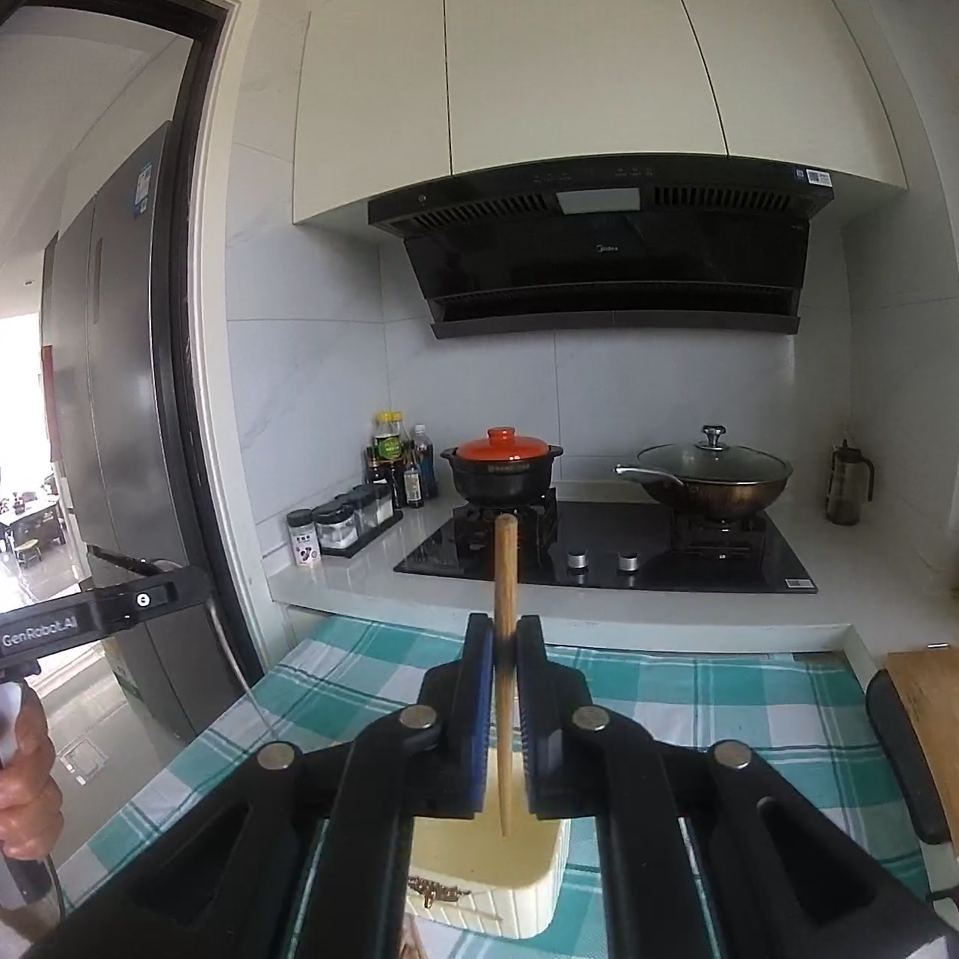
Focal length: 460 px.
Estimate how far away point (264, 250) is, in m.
0.741
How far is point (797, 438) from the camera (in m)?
0.982
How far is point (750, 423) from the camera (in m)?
1.015
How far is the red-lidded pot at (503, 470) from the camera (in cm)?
93.7
